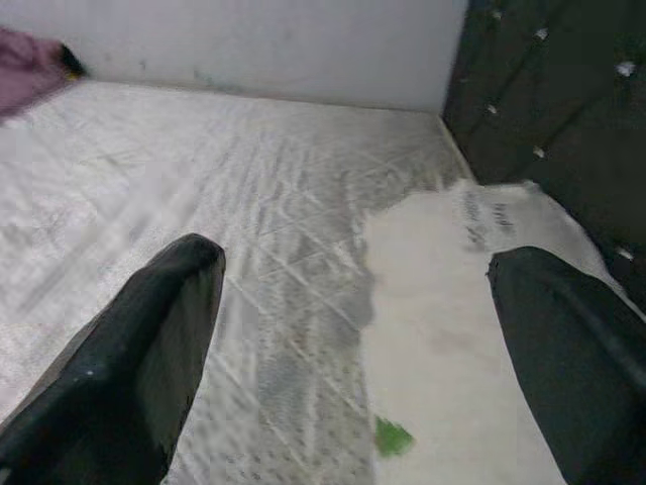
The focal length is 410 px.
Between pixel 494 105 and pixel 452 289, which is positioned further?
pixel 494 105

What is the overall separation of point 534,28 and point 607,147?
1.189 feet

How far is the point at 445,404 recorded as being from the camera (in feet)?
1.24

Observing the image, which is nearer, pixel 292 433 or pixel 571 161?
pixel 292 433

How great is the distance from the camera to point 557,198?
676 mm

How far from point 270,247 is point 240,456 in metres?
0.38

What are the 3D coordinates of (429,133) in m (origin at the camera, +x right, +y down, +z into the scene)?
(0.328, -0.316, 1.251)

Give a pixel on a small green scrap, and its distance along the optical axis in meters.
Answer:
(392, 438), 0.391 meters

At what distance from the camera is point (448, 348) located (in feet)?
1.35

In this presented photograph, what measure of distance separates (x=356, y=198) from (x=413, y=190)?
149 millimetres

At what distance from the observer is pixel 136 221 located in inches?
30.85

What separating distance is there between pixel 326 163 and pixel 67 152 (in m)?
0.63

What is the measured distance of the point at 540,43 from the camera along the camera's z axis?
2.531 ft

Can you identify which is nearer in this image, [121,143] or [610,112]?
[610,112]

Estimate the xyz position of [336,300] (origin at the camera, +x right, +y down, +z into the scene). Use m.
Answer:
(0.023, 0.101, 0.663)

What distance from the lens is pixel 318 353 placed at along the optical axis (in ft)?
1.89

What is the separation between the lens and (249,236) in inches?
30.52

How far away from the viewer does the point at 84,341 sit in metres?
0.06
